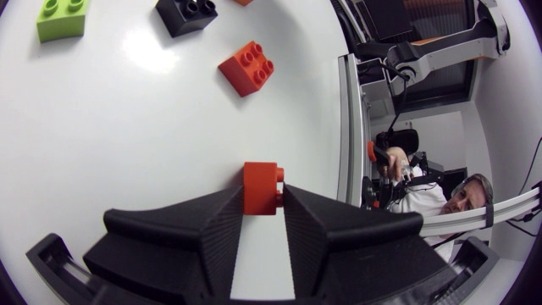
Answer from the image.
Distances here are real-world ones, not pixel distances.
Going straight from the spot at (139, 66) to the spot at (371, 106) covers three thousand six hundred thirty-one millimetres.
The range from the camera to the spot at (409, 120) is two thousand four hundred forty-four millimetres.
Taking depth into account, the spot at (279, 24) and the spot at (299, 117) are one hundred twenty-three millimetres apart.
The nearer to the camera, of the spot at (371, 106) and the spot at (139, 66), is the spot at (139, 66).
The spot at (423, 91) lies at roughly two thousand six hundred seventy millimetres from the camera.
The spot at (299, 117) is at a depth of two hundred ten millimetres.
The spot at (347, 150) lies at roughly two hundred eighty-six millimetres from the camera.
